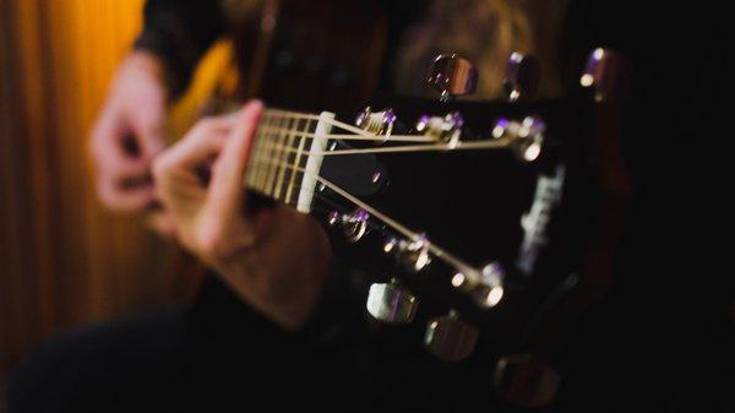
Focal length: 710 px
**how far away is pixel column 660, row 10 from the camera in this shot
(Unit: cm) Number only.**
35.6

**how far between the guitar neck at column 288, row 156 and the tuning peg at column 526, row 380
(Unit: cm) Number only.**
15.1

**Depth reading at the guitar neck at column 288, row 156? (Unit: cm) Number only.**
33.9

